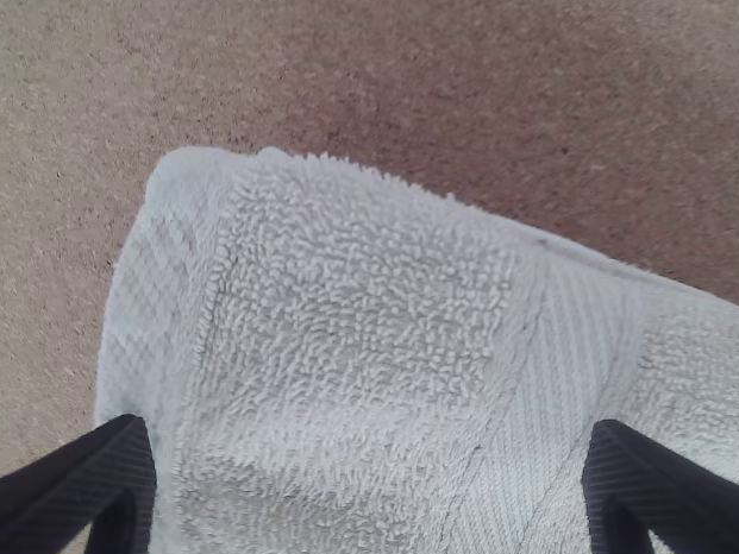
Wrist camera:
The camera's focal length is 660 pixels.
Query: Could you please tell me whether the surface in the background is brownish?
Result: Yes, the surface in the background is brownish.
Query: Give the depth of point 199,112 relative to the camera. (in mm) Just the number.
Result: 133
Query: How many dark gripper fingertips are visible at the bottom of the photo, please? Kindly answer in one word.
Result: Two
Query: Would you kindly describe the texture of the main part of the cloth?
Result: It is covered in small, raised terry loops.
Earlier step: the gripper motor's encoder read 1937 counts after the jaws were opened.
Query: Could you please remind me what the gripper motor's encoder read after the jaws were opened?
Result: The encoder read 1937 counts after the jaws were opened.
